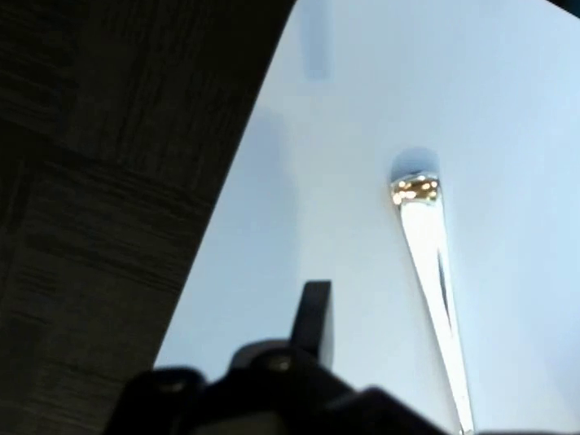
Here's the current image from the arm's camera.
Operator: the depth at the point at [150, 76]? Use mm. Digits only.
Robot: 822
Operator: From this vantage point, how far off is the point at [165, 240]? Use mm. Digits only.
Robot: 880
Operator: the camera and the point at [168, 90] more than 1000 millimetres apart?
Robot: no
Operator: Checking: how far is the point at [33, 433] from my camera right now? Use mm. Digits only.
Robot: 972
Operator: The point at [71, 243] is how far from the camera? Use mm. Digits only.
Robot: 888
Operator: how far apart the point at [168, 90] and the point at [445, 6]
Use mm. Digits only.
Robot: 674
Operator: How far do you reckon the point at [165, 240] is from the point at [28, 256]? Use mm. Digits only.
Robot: 188
